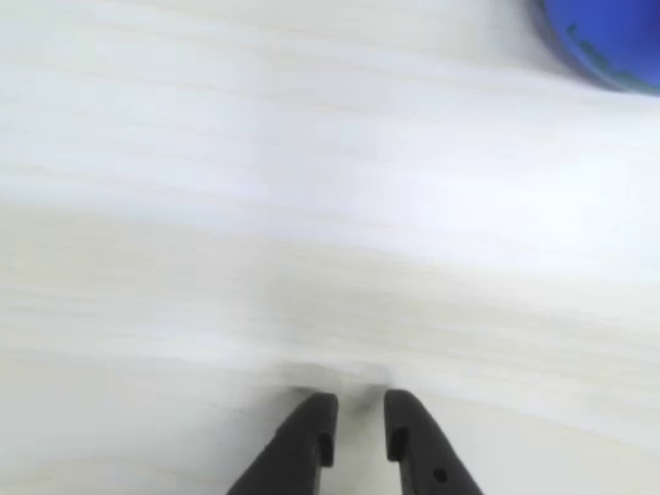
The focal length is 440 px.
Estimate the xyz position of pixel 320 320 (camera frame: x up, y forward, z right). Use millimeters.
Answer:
(-22, 132, -3)

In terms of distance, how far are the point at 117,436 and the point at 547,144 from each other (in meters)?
0.16

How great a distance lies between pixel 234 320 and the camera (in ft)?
0.42

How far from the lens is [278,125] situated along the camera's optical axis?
0.13m

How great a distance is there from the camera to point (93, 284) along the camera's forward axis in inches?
4.96

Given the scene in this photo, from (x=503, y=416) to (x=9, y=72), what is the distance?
0.18 metres

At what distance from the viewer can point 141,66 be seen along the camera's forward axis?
128 millimetres

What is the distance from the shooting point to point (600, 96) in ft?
0.46

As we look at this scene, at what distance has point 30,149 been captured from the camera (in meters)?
0.12

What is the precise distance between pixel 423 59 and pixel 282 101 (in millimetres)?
44

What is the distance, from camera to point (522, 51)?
138 millimetres

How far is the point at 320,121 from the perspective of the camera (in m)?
0.13

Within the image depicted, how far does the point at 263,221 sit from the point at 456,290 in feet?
0.20

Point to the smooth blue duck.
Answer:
[634, 11]

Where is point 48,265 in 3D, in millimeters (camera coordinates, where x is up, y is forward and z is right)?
(-5, 125, -84)
